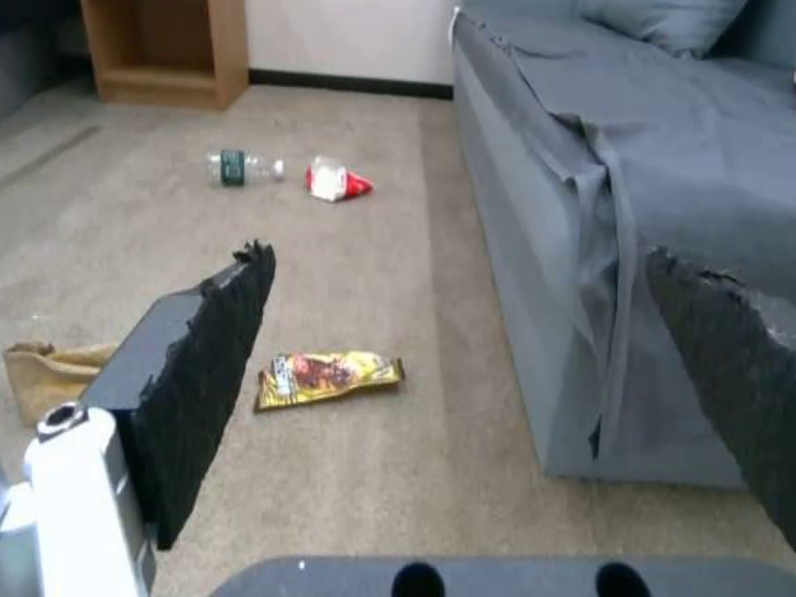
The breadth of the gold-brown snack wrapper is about 6cm.
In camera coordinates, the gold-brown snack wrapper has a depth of 64cm.
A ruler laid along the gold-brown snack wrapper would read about 20cm.
